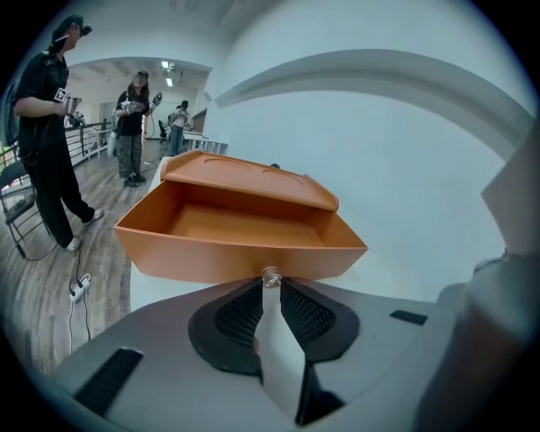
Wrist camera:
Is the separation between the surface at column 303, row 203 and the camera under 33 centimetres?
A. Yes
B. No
A.
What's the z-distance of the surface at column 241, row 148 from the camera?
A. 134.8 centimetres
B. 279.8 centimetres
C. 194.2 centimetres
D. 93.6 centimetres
A.
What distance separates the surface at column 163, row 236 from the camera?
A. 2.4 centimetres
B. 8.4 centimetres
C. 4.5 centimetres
B.
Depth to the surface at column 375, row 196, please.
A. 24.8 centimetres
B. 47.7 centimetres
B.
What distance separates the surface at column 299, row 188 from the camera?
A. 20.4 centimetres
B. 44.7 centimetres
A.
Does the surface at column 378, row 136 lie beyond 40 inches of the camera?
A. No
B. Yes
A.
